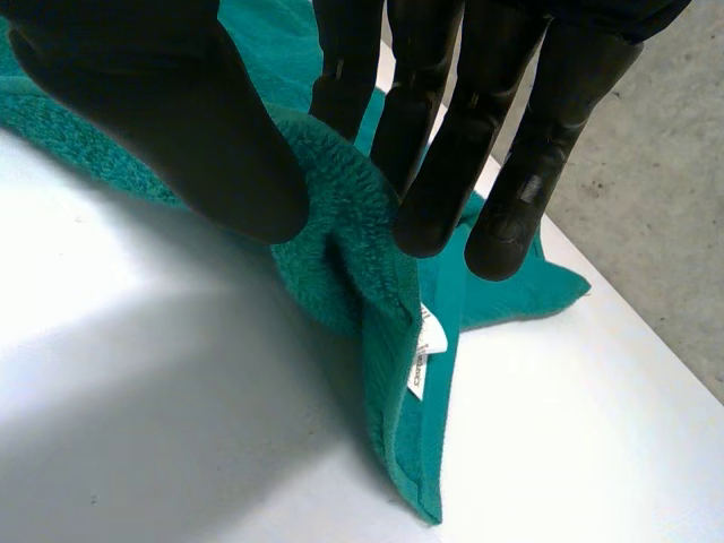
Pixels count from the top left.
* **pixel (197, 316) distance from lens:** 7.4 in.
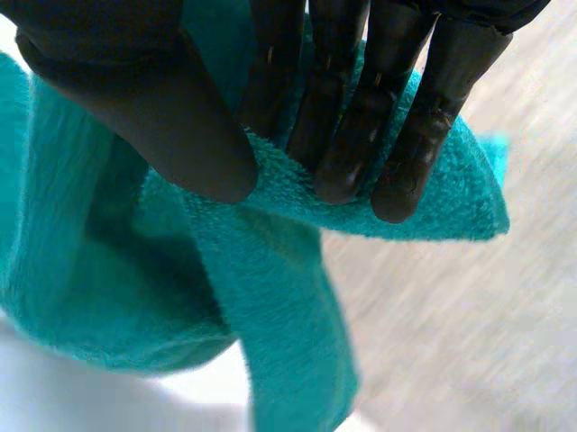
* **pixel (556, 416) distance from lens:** 18.7 in.
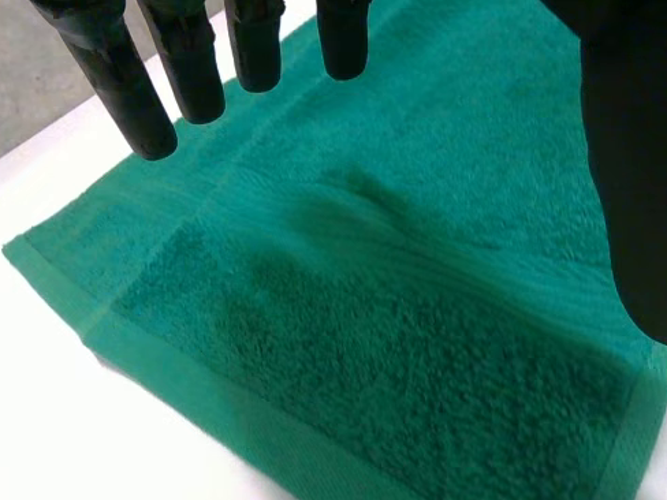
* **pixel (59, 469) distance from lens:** 7.7 in.
